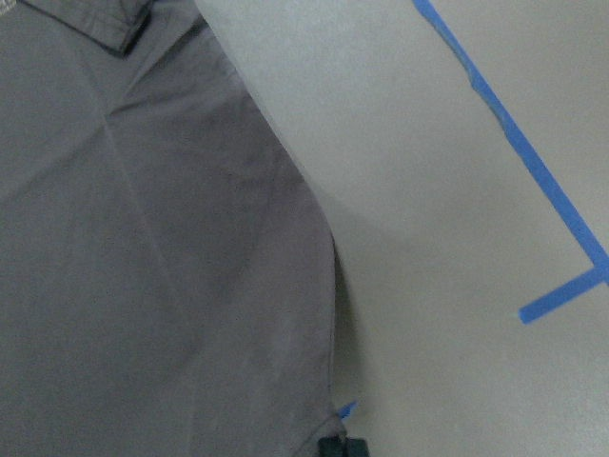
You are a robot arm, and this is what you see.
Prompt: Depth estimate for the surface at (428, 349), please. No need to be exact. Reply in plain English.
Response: From the lens, the surface at (428, 349) is about 284 millimeters away.

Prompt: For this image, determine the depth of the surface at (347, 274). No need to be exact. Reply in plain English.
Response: Along the camera's viewing axis, the surface at (347, 274) is 298 millimeters out.

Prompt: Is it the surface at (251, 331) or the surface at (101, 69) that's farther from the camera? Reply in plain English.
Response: In terms of distance to the camera, between the surface at (251, 331) and the surface at (101, 69) the larger belongs to the surface at (101, 69).

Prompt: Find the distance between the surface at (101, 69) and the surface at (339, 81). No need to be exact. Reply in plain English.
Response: From the surface at (101, 69) to the surface at (339, 81) it is 185 millimeters.

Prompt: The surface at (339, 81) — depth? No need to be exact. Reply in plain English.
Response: The scene depth at the surface at (339, 81) is 315 millimeters.

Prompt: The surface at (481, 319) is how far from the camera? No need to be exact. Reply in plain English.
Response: The surface at (481, 319) appears at a camera distance of 280 millimeters.

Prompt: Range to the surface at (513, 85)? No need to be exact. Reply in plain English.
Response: The distance between the lens and the surface at (513, 85) is 292 millimeters.

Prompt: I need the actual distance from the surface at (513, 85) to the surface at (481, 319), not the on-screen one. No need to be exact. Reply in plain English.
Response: The real-world distance between the surface at (513, 85) and the surface at (481, 319) is approximately 156 millimeters.

